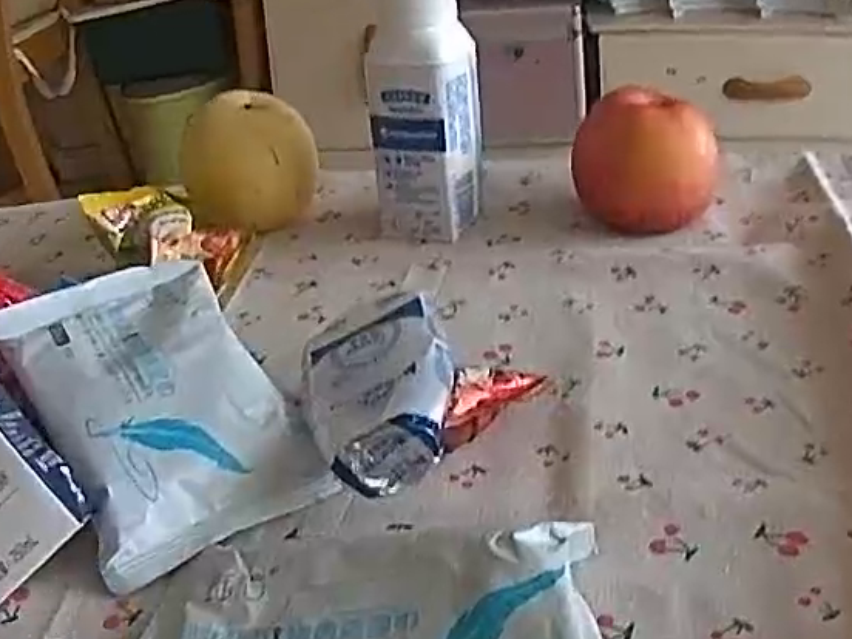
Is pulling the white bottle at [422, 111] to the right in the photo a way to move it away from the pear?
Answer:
yes
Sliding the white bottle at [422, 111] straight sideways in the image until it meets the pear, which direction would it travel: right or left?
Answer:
left
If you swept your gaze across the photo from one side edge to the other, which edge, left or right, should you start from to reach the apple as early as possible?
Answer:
right
